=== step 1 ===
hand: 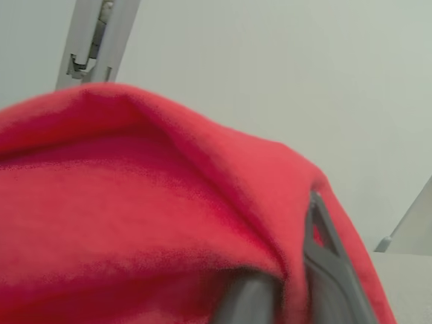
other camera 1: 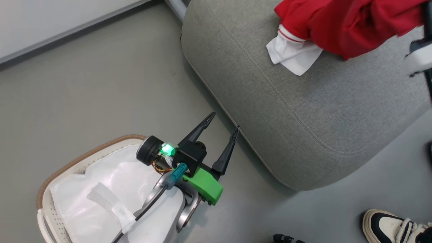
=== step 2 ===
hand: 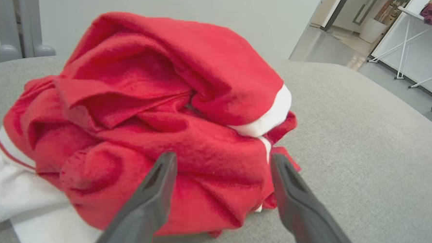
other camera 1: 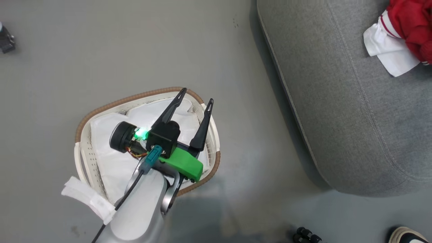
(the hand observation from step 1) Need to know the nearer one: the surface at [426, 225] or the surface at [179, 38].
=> surface at [179, 38]
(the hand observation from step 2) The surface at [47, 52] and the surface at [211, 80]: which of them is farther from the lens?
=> surface at [47, 52]
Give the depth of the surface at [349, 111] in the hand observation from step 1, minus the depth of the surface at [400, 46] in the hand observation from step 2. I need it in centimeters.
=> -246.2
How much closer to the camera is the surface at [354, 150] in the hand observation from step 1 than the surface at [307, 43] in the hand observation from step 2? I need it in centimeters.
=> 225.4
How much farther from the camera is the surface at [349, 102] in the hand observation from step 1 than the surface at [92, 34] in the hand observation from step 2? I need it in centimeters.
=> 70.1
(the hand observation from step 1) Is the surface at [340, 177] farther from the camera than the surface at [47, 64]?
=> Yes
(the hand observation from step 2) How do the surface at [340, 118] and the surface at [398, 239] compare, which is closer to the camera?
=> surface at [398, 239]
